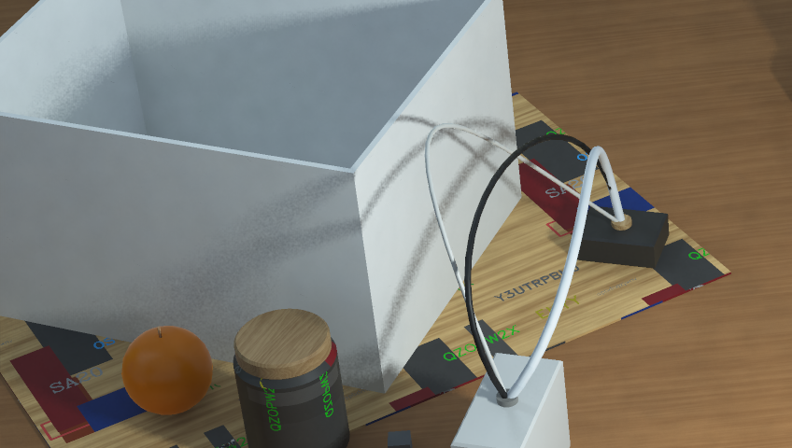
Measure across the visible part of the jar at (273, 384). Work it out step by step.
Physical span ≈ 8.1 cm
Endpoints: (238, 390), (340, 374)
Span in the image = √((340 − 238)² + (390 − 374)²) = 103 px
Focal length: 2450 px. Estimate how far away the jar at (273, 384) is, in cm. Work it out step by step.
Depth = focal length × physical span / span in the image = 2450 × 8.1 / 103 = 192.7 cm
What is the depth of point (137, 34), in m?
2.33
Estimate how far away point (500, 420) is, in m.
1.84
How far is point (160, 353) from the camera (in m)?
2.00
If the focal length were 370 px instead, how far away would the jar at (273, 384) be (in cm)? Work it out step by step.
Depth = focal length × physical span / span in the image = 370 × 8.1 / 103 = 29.1 cm
